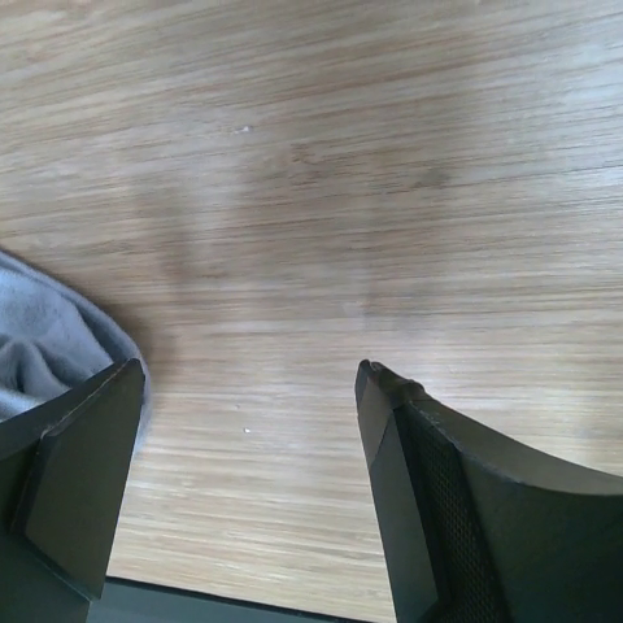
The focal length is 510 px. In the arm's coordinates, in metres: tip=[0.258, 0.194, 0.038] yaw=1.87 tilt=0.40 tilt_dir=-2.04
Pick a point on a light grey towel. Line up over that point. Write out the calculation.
Light grey towel: at (1, 338)
Spot straight below the gripper: (271, 321)
Offset right in the image ≈ -0.105 m
Offset up in the image ≈ -0.021 m
Image right, in the arm's axes = (cos(yaw), sin(yaw)) = (cos(1.87), sin(1.87)) = (-0.295, 0.956)
Image up, in the arm's axes = (-sin(yaw), cos(yaw)) = (-0.956, -0.295)
Move = offset right * image right + offset up * image up = -0.105 * (-0.295, 0.956) + (-0.021) * (-0.956, -0.295) = (0.051, -0.094) m
New position = tip + move = (0.258, 0.194) + (0.051, -0.094) = (0.309, 0.100) m
Length of the move = sqrt(0.051^2 + (-0.094)^2) = 0.107 m
Lined up before the move (within 0.02 m)? 0.107 >= 0.02, so no
